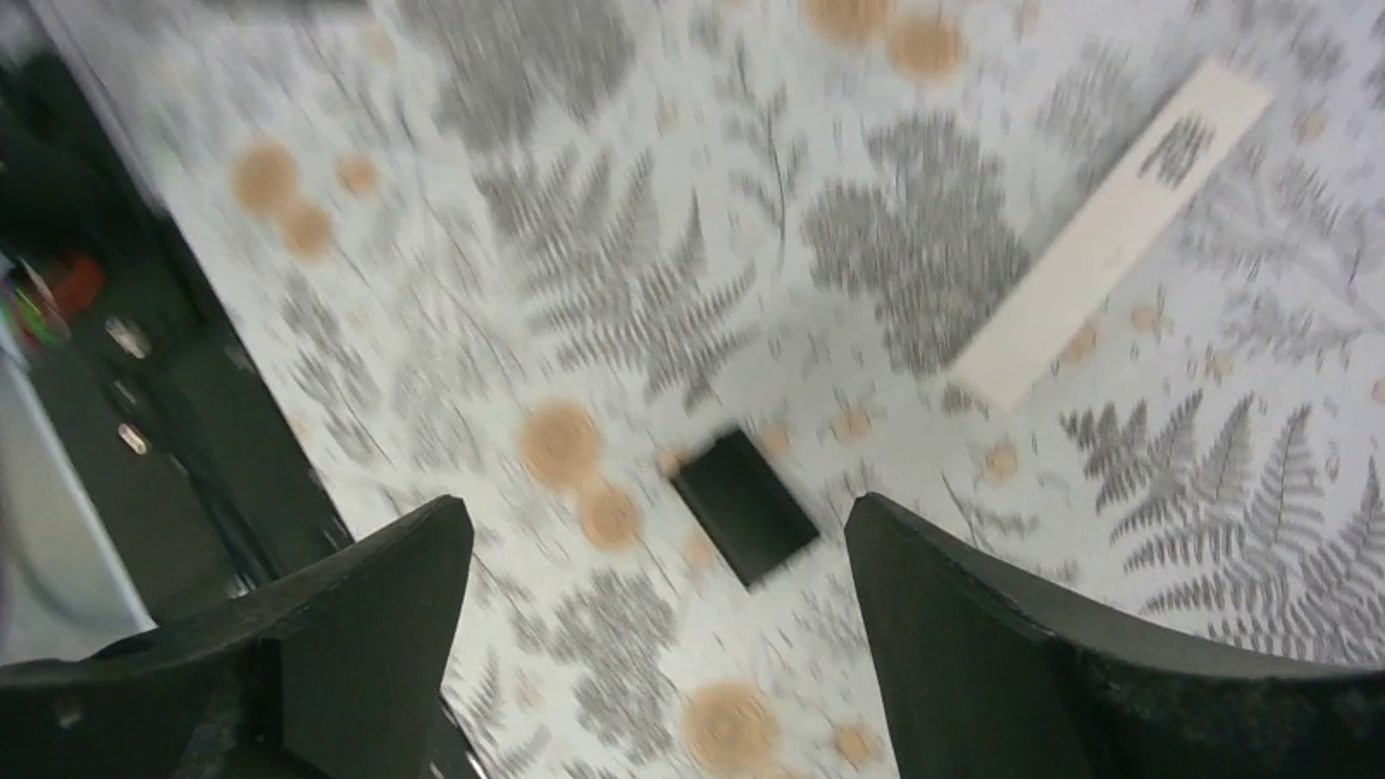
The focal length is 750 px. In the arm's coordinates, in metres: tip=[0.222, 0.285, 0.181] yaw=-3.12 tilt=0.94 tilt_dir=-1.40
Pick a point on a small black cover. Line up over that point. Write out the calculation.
Small black cover: at (746, 505)
Spot straight below the gripper: (743, 480)
Error right in the image ~ 0.002 m
Error up in the image ~ -0.011 m
Image right, in the arm's axes = (cos(yaw), sin(yaw)) = (cos(-3.12), sin(-3.12)) = (-1.000, -0.022)
Image up, in the arm's axes = (-sin(yaw), cos(yaw)) = (0.022, -1.000)
Move = error right * image right + error up * image up = 0.002 * (-1.000, -0.022) + (-0.011) * (0.022, -1.000) = (-0.002, 0.011) m
Target = tip + move = (0.222, 0.285) + (-0.002, 0.011) = (0.220, 0.296) m
Distance to move = sqrt((-0.002)**2 + 0.011**2) = 0.011 m
Lined up already (within 0.02 m)? 0.011 < 0.02, so yes
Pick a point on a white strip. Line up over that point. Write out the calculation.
White strip: at (1115, 236)
Spot straight below the gripper: (743, 480)
Error right in the image ~ 0.144 m
Error up in the image ~ 0.093 m
Image right, in the arm's axes = (cos(yaw), sin(yaw)) = (cos(-3.12), sin(-3.12)) = (-1.000, -0.022)
Image up, in the arm's axes = (-sin(yaw), cos(yaw)) = (0.022, -1.000)
Move = error right * image right + error up * image up = 0.144 * (-1.000, -0.022) + 0.093 * (0.022, -1.000) = (-0.142, -0.096) m
Target = tip + move = (0.222, 0.285) + (-0.142, -0.096) = (0.080, 0.189) m
Distance to move = sqrt((-0.142)**2 + (-0.096)**2) = 0.171 m
Lined up already (within 0.02 m)? 0.171 >= 0.02, so no
